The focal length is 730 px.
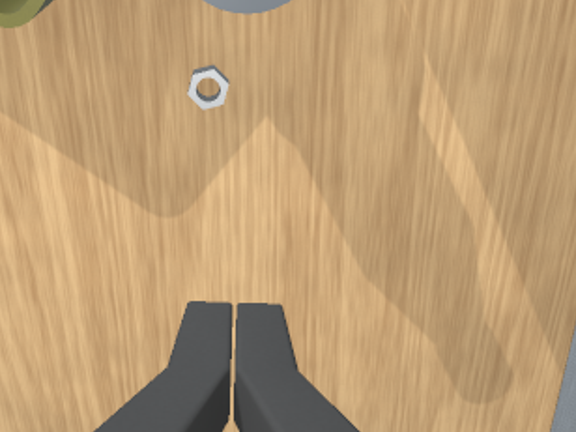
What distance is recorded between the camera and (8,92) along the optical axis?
38.4cm

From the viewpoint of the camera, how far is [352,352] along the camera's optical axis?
476mm

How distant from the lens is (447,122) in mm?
412

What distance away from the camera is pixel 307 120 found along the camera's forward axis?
15.94 inches

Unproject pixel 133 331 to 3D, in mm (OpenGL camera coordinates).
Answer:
(-98, -74, -456)

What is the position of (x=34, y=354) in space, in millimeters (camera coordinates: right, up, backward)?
(-163, -89, -458)

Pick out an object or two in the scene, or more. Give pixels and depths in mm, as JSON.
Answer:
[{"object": "nut", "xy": [199, 96], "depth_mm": 386}]

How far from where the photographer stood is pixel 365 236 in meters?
0.439

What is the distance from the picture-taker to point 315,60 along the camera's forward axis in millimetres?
391

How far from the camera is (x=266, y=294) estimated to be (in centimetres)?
45.1

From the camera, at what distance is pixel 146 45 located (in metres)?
0.380
